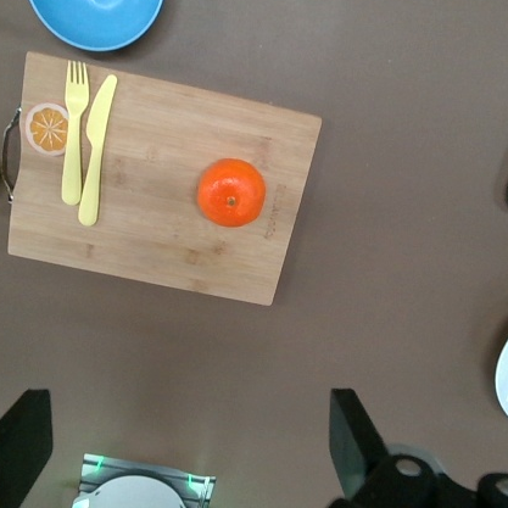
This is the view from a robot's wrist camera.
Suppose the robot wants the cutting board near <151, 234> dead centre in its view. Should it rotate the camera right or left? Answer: left
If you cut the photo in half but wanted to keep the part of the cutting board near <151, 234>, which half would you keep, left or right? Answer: left
